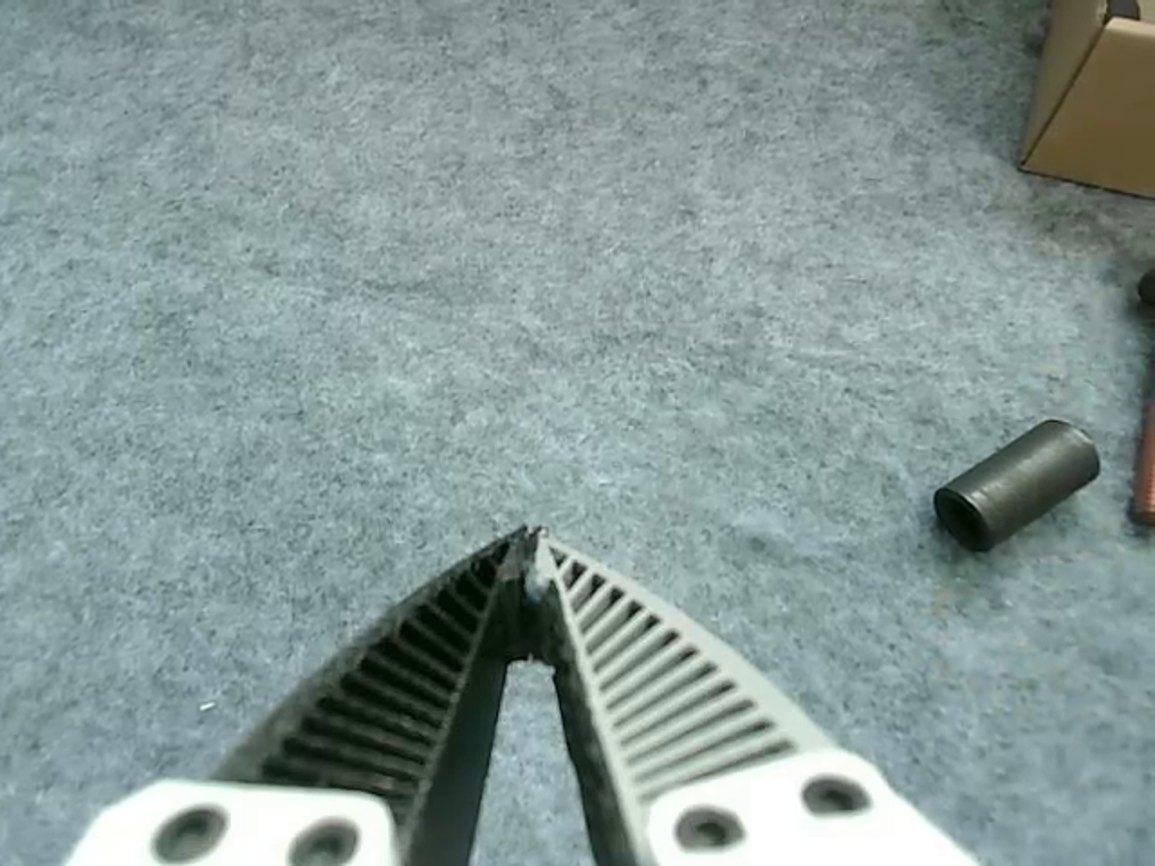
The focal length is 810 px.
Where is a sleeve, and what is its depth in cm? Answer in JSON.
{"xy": [1015, 480], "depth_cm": 18.9}
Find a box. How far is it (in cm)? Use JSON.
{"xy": [1092, 92], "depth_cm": 21.4}
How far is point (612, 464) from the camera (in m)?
0.214
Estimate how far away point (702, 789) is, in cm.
7.7
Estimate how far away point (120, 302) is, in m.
0.246
